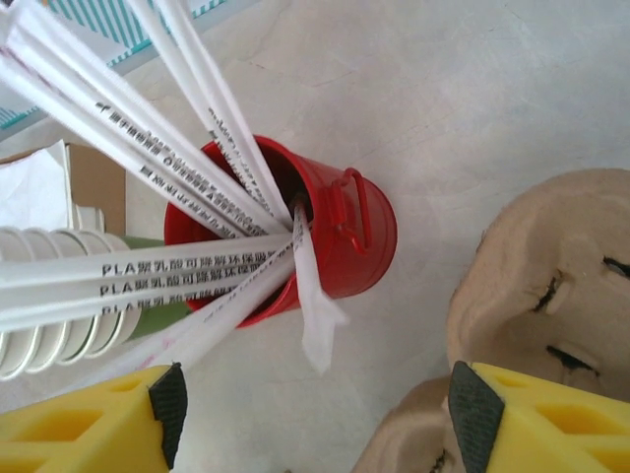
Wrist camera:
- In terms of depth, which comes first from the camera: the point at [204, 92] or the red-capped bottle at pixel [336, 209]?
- red-capped bottle not visible
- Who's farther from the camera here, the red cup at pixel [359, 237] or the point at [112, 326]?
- the point at [112, 326]
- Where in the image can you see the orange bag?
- orange bag not visible
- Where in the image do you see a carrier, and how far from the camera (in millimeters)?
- [546, 267], 167 mm
